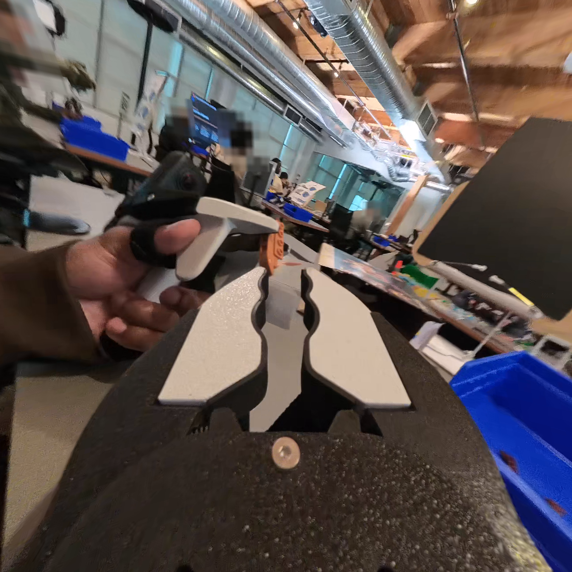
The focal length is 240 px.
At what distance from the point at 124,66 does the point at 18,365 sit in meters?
7.04

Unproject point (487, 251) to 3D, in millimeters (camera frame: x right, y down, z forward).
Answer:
(442, -75, 525)

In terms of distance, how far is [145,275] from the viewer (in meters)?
0.19

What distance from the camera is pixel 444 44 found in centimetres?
292.9

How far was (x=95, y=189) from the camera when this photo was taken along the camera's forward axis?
1.802ft

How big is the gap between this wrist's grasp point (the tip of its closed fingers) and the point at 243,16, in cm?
537.9

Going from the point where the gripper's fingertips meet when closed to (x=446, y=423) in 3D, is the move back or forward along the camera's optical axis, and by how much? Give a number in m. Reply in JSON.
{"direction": "back", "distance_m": 0.084}

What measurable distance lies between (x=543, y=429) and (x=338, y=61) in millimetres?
5962

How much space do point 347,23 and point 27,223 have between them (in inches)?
134.82

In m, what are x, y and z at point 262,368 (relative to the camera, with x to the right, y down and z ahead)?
(-0.007, 0.025, 0.072)

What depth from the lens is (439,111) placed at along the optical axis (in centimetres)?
407.2

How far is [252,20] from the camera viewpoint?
12.071ft

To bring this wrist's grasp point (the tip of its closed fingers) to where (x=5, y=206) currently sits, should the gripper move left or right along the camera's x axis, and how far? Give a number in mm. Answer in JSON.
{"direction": "left", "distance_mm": 1644}

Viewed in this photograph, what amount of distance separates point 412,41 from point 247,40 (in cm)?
263.2

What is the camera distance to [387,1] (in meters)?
2.98

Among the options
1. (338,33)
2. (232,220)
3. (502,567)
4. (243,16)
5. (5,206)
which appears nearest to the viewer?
(502,567)

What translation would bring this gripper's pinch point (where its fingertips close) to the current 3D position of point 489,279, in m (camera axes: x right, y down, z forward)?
(0.436, -0.006, 0.368)

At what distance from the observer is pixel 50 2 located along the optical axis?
3.01m

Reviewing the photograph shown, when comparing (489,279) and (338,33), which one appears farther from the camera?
(338,33)

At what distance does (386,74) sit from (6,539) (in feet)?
13.93

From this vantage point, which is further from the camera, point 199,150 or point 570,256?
point 199,150

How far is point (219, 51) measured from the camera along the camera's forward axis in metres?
4.87

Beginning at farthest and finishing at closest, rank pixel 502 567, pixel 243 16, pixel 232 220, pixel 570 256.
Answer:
pixel 243 16, pixel 570 256, pixel 232 220, pixel 502 567

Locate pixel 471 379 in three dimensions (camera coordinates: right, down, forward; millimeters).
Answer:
(210, 106, 272)

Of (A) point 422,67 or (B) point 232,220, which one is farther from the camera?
(A) point 422,67

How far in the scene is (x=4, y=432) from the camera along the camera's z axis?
0.486 ft

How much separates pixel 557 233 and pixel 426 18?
4.28 meters
